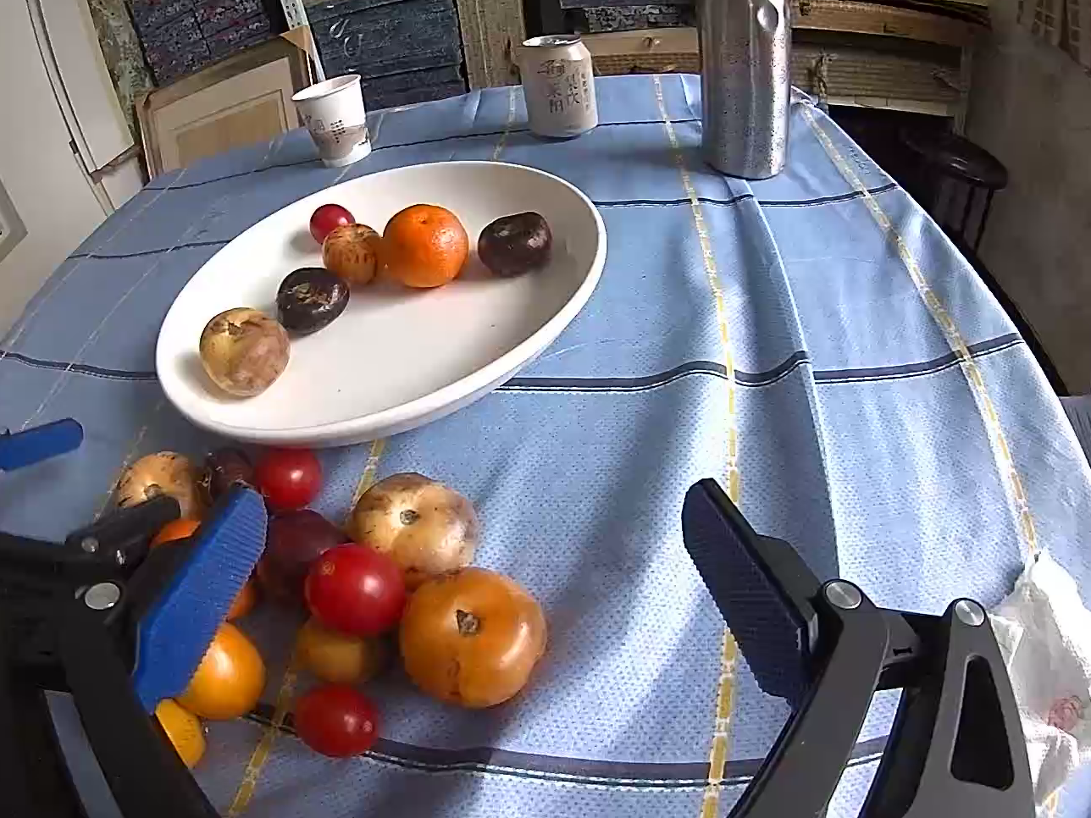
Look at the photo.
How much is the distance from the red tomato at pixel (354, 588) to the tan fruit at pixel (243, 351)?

Approx. 13.4 cm.

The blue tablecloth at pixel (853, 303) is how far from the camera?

Approx. 23.0 cm.

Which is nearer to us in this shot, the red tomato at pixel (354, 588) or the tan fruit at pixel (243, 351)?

The red tomato.

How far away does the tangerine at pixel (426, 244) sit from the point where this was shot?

Approx. 26.7 cm.

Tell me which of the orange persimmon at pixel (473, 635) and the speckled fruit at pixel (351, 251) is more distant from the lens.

The speckled fruit.

